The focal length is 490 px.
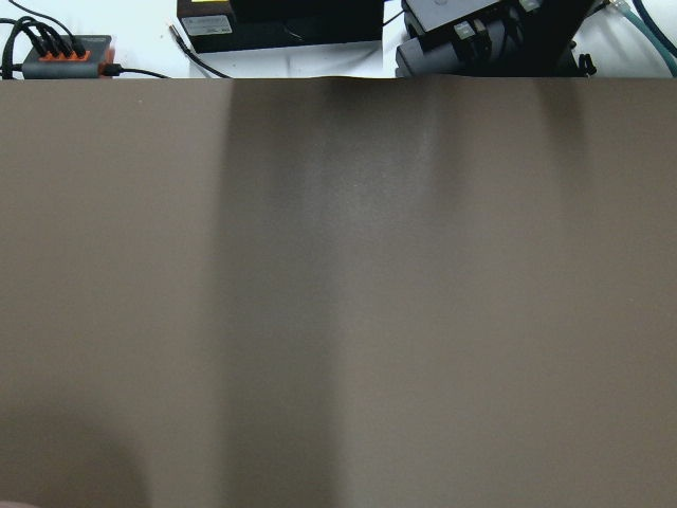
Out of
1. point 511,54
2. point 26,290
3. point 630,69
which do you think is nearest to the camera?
point 26,290

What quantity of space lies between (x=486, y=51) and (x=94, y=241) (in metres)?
0.441

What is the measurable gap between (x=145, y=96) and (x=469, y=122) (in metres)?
0.310

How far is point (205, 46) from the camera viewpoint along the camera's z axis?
1.894 ft

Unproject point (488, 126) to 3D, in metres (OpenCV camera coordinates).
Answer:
(0.136, -0.116, 0.450)

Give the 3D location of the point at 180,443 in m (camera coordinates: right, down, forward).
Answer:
(-0.132, 0.158, 0.404)

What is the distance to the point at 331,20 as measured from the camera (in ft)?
1.798

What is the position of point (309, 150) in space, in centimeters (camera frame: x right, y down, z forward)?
(-2.8, -9.4, 45.3)

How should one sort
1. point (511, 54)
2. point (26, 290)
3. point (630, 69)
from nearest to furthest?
point (26, 290)
point (511, 54)
point (630, 69)

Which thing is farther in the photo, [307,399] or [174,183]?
[174,183]

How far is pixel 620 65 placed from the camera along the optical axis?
566 mm

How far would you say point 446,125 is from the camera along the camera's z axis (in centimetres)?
45.2

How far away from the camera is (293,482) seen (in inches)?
15.47

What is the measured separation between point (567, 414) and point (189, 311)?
1.069ft

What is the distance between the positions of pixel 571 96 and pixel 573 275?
16.8cm

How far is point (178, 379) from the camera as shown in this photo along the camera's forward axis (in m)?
0.415

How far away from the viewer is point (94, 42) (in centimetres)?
57.5

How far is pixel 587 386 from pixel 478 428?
95mm

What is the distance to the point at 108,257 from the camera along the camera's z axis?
44.1 centimetres

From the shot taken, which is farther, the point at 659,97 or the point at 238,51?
the point at 238,51

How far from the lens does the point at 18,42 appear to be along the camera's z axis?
1.988 ft

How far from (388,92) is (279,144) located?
11.4 cm

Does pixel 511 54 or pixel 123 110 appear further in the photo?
pixel 511 54
